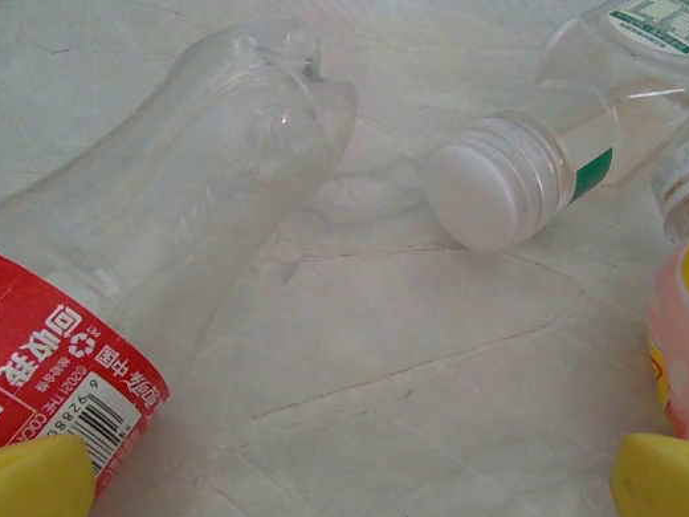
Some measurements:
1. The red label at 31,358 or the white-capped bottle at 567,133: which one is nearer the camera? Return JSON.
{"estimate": "red label"}
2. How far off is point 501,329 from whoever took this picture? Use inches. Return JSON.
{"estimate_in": 6.6}
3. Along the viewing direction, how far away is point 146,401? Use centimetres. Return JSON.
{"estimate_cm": 11.6}
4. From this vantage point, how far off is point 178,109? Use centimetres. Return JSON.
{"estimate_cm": 14.6}
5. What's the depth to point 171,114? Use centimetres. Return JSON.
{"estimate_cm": 14.5}
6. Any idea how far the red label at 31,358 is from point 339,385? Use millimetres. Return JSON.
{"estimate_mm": 84}
